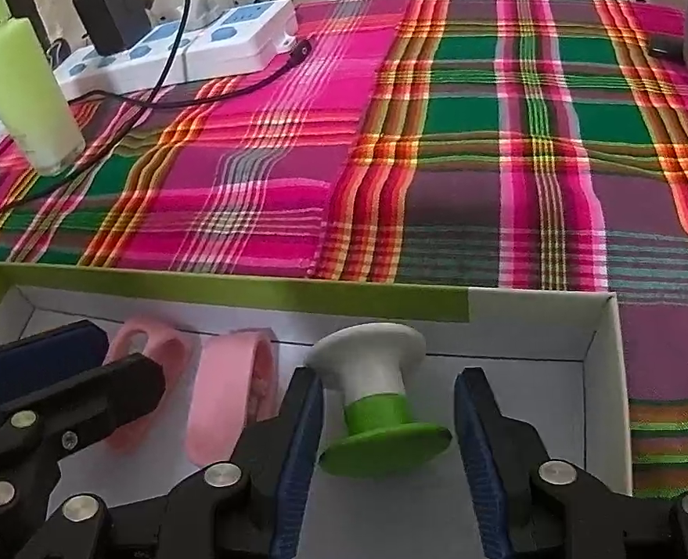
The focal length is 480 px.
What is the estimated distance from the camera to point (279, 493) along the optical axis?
7.8cm

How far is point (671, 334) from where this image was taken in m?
0.129

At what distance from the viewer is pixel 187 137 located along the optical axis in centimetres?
26.4

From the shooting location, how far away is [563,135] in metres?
0.197

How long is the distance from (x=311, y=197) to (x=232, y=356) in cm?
8.8

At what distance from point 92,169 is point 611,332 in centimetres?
29.5

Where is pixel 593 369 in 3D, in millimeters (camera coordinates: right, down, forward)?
(67, 25, 117)

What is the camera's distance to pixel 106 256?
0.215 m

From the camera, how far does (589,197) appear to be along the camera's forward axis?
0.170 metres

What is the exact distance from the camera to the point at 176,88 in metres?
0.314

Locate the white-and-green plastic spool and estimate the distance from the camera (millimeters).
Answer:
(380, 402), 114 millimeters

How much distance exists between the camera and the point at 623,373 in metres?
0.092

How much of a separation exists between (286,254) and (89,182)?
162mm

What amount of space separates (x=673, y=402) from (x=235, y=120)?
0.817 ft

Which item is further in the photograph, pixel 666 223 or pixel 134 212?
pixel 134 212

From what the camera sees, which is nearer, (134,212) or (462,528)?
(462,528)

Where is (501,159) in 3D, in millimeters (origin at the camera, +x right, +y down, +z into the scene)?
(67, -51, 194)
